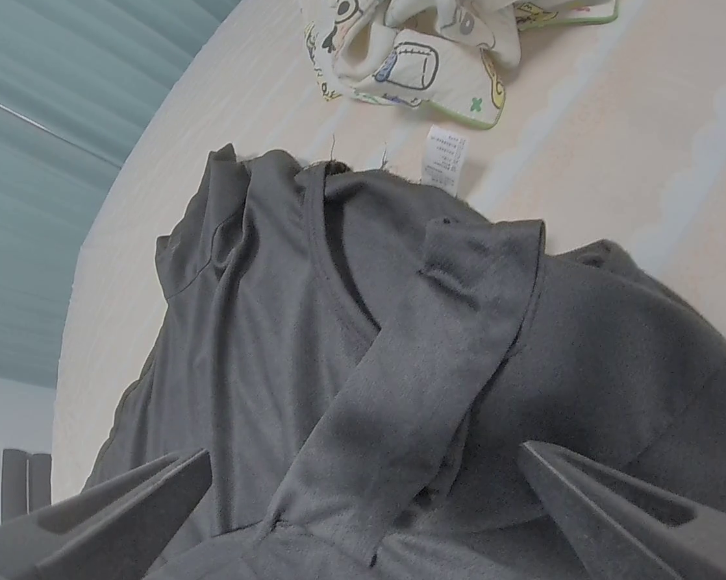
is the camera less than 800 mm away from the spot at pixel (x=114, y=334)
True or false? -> True.
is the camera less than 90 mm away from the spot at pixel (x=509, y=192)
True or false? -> False.
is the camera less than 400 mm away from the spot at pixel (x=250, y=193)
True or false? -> True.
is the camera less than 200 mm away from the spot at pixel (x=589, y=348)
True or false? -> True.
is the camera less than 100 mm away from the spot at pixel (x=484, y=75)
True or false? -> False.
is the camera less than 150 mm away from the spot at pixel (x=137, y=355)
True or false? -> False.
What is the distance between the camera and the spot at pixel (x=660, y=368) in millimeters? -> Around 81 mm.
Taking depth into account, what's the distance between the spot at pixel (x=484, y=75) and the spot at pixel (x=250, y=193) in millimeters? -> Around 186 mm.
